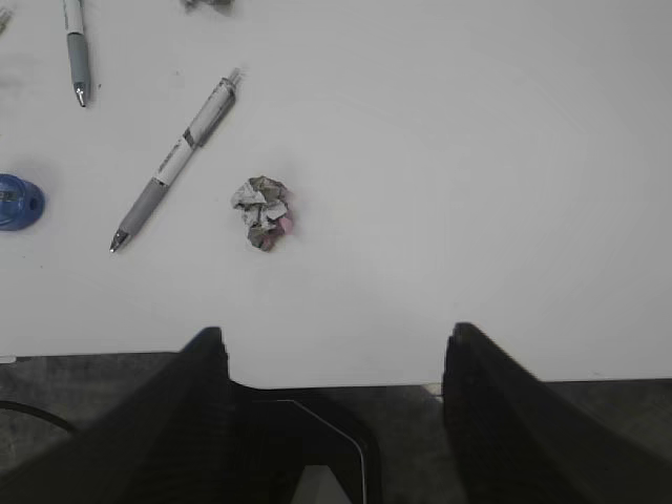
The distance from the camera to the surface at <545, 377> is 31 cm.
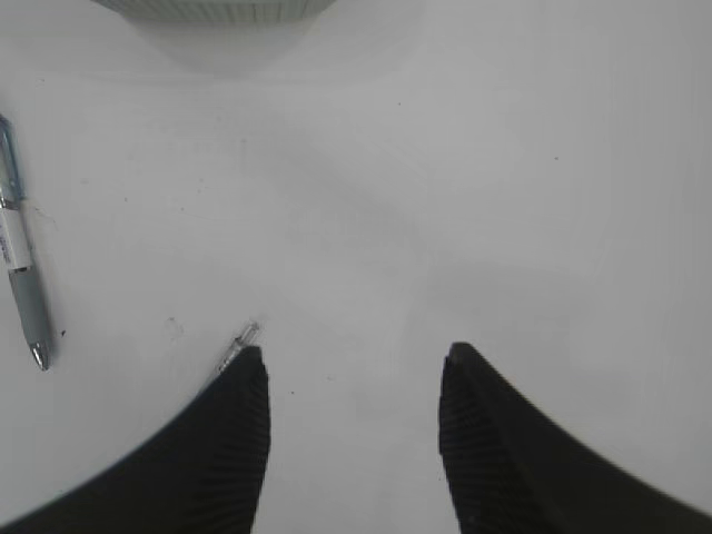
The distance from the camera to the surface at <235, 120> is 30 cm.
